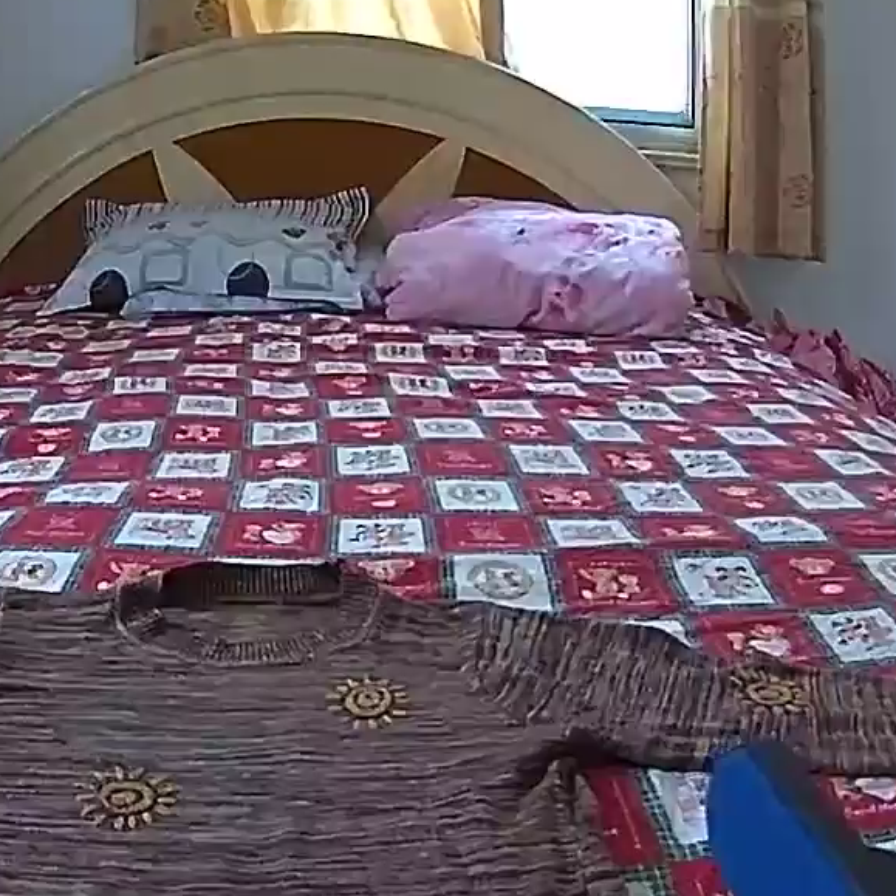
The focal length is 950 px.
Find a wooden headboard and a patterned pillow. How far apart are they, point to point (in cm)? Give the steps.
Wooden headboard: at (296, 113), depth ~ 188.1 cm
Patterned pillow: at (175, 259), depth ~ 172.9 cm
Offset in the image plane ~ 41.2 cm
Depth offset = 188.1 - 172.9 = 15.2 cm
Distance = sqrt(offset in the image plane**2 + depth offset**2) = sqrt(41.2**2 + 15.2**2) = 43.9 cm
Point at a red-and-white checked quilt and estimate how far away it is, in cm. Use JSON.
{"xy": [536, 483], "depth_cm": 92.7}
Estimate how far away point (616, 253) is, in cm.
158.0
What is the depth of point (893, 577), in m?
0.700
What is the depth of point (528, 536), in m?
0.806
